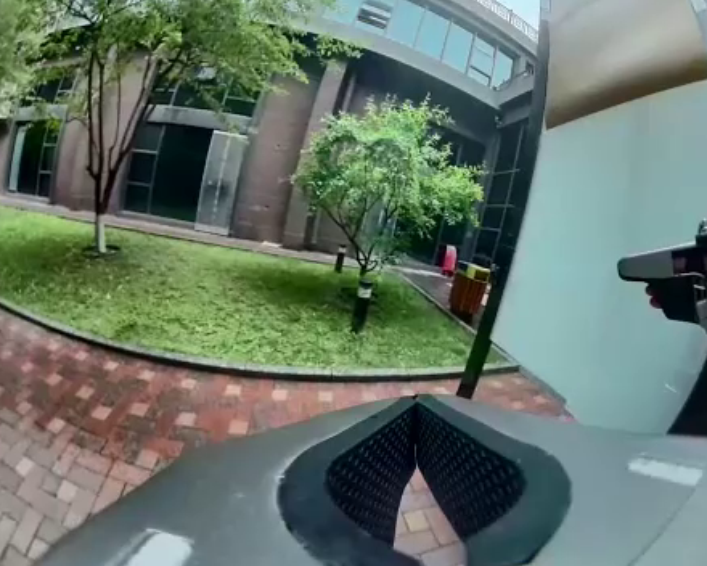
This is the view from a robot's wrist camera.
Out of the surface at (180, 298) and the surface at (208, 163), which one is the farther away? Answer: That would be the surface at (208, 163).
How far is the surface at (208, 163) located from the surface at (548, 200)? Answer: Approximately 7.10 metres.
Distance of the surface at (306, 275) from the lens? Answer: That's 4.01 metres.
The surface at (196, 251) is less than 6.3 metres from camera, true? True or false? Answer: true
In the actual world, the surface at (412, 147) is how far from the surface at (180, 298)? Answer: roughly 2.91 metres
